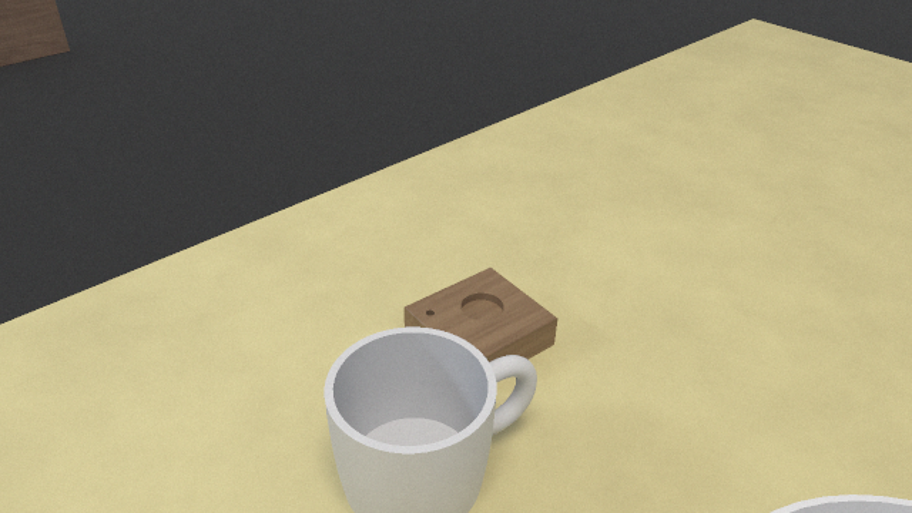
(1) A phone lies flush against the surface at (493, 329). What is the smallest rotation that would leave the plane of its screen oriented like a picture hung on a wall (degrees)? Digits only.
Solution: 90
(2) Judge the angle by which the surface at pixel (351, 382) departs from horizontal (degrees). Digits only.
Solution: 89
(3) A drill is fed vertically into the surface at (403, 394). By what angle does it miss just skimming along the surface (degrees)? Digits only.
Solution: 5
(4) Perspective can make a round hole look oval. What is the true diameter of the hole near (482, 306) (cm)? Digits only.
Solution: 2.5
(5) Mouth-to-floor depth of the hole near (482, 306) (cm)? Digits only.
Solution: 0.5
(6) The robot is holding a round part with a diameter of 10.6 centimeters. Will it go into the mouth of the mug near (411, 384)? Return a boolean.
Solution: False
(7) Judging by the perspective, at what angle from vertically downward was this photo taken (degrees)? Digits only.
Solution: 54
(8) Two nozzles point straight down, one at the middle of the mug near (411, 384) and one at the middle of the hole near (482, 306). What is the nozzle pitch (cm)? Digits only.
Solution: 10.5
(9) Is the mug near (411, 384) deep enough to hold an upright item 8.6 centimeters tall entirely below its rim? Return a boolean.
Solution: False
